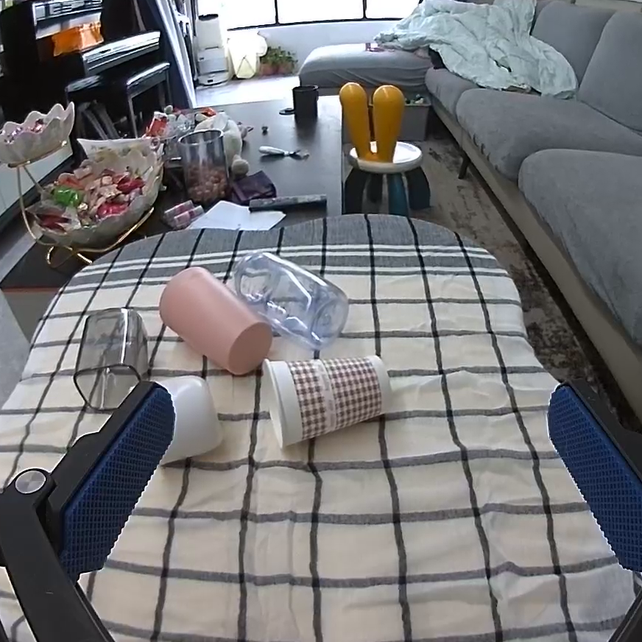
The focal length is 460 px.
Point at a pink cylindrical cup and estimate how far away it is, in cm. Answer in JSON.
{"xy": [205, 312], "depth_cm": 40.8}
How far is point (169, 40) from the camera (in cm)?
296.4
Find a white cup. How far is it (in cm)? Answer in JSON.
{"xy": [196, 422], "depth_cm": 31.4}
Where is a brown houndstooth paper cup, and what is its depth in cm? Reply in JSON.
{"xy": [319, 398], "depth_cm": 32.7}
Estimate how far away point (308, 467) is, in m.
0.332
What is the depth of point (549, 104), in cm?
160.1
